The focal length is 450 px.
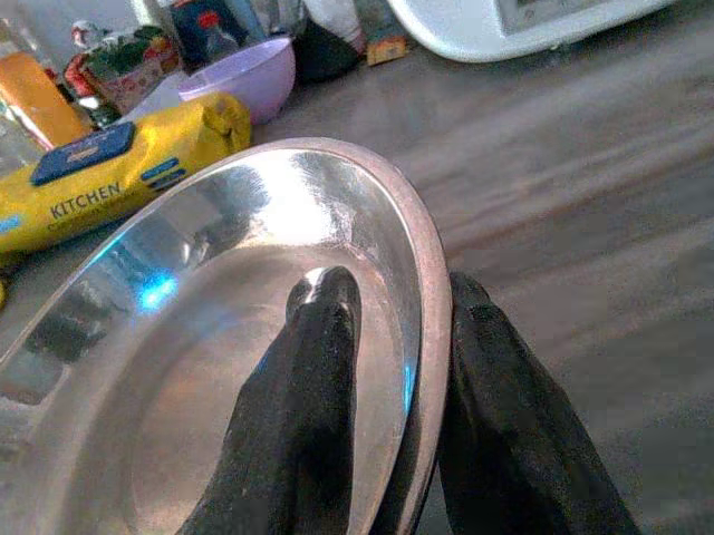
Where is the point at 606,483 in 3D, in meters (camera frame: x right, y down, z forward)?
(0.032, 0.029, 0.059)

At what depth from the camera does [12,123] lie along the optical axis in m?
0.573

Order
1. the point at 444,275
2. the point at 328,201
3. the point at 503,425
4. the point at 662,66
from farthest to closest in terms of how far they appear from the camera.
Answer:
1. the point at 662,66
2. the point at 328,201
3. the point at 444,275
4. the point at 503,425

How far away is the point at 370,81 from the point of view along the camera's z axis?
43.3 centimetres

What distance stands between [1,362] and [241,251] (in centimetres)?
9.3

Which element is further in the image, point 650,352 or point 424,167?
point 424,167

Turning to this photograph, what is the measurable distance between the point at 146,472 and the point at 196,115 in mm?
265

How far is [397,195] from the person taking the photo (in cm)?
10.4

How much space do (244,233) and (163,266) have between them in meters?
0.036

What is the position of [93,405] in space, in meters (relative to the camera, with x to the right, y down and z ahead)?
(-0.097, 0.052, 0.164)

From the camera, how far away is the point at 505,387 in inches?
2.52

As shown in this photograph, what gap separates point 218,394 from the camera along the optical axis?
0.157 m

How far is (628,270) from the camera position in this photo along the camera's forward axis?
0.155 meters

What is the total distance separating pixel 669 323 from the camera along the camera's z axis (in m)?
0.135

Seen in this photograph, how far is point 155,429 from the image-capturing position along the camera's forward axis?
0.508 feet

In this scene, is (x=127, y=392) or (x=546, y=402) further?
(x=127, y=392)

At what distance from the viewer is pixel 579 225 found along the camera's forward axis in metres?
0.181

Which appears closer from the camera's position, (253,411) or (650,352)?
(253,411)

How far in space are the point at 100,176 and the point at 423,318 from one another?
34.2 centimetres

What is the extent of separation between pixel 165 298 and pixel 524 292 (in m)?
0.137

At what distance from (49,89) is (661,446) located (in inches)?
22.59

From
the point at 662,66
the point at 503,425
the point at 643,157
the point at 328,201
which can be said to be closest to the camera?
the point at 503,425

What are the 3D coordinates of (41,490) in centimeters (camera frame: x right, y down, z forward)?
(-10.2, 7.4, 14.6)
